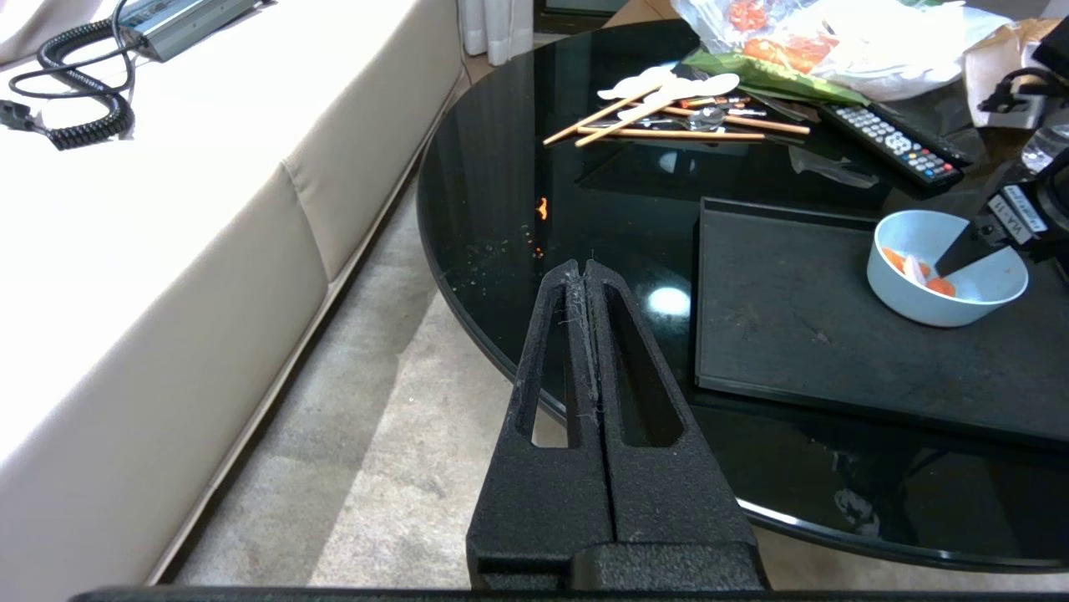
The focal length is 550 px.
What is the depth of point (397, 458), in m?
0.914
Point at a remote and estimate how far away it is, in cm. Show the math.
Pixel: (911, 157)
Endpoints: (825, 104), (951, 184)
Span in the image = sqrt((951 - 825)^2 + (184 - 104)^2) = 149 px
Real span ≈ 19.1 cm
Distance from the camera = focal length * real span / span in the image = 550 * 19.1 / 149 = 70.5 cm
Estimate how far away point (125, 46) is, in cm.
95.5
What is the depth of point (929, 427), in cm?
42.6
